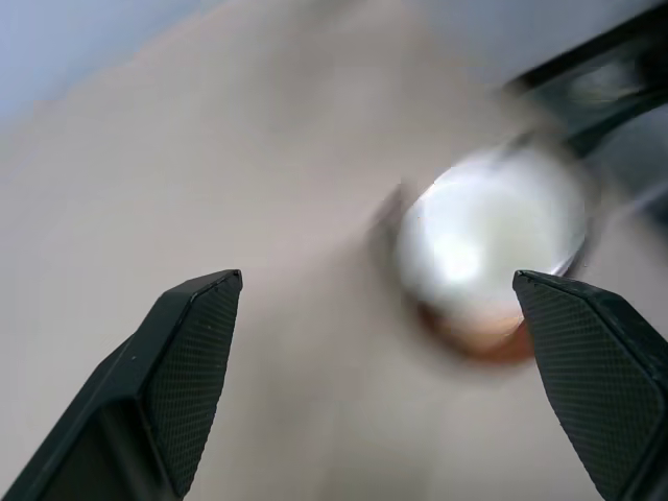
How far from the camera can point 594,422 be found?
72mm

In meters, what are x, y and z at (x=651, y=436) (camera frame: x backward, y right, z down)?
(-0.061, 0.047, 0.027)

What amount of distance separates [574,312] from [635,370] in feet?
0.06

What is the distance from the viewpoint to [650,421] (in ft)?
0.20

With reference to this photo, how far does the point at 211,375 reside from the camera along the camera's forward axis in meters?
0.08

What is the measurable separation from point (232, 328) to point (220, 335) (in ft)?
0.03

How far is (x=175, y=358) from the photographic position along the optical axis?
6.6cm

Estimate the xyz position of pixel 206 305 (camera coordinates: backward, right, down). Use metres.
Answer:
(-0.079, -0.025, 0.010)

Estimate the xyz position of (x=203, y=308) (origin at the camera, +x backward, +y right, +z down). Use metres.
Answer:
(-0.078, -0.025, 0.010)

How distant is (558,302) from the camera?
0.277 feet

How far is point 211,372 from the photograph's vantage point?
8.2 centimetres

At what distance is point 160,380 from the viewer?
0.202ft

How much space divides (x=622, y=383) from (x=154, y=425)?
73 millimetres

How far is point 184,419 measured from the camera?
0.07 m

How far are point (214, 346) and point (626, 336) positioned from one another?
0.07 metres

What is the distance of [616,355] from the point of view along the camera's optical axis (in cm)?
6.6

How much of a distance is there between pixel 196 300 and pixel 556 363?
74 millimetres
